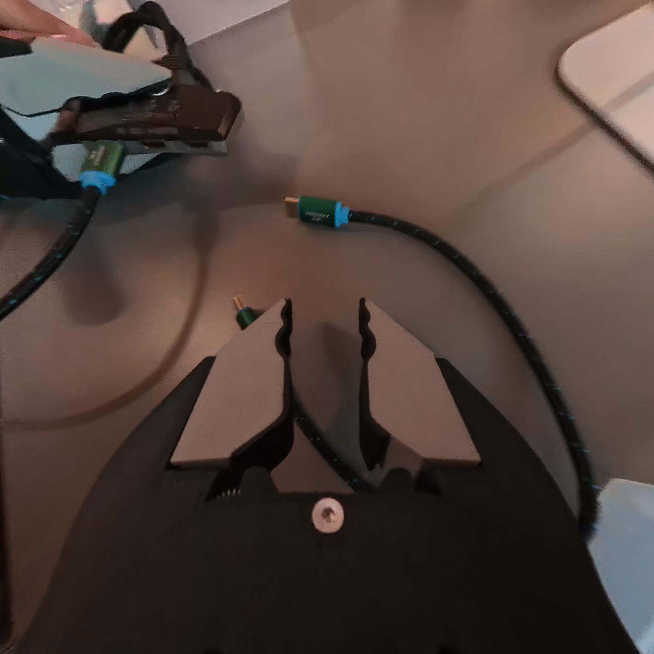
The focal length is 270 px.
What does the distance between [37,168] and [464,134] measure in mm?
301

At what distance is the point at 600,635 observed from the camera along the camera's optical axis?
40mm

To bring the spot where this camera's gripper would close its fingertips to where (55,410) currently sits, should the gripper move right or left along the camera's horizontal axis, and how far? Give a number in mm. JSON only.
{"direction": "left", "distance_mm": 184}

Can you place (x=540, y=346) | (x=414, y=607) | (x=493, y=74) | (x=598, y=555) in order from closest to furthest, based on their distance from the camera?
(x=414, y=607) → (x=598, y=555) → (x=540, y=346) → (x=493, y=74)

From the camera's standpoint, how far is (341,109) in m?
0.217

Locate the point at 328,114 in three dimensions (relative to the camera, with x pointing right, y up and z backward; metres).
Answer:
(0.001, 0.169, -0.218)

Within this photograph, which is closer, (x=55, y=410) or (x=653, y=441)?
(x=653, y=441)

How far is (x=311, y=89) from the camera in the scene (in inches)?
8.96

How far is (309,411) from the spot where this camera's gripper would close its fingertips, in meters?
0.066

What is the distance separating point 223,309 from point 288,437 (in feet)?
0.437

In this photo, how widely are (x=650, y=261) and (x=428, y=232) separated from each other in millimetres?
122

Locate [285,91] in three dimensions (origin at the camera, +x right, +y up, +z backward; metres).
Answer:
(-0.035, 0.199, -0.231)

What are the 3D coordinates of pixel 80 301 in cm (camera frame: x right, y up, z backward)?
(-18.6, 1.9, -20.7)

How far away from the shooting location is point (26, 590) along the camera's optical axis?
15.9cm

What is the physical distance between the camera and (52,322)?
20.6cm

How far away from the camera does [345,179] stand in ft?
0.657

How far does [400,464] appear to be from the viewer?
67 mm

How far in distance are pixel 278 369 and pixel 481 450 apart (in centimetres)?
5.9

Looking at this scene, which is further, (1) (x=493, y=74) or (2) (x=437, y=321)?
(1) (x=493, y=74)

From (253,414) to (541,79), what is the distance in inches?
11.47

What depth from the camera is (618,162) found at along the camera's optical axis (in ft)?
0.564

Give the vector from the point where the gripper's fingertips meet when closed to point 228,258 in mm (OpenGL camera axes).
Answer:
(-71, 36, -45)

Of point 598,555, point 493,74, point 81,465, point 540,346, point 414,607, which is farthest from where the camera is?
point 493,74

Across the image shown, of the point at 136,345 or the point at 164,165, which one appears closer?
the point at 136,345

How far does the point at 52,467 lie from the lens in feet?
0.577

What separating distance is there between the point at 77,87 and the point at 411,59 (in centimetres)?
23.3

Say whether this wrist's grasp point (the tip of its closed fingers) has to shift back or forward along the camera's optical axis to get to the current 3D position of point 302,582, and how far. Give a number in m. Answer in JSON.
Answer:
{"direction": "back", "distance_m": 0.111}
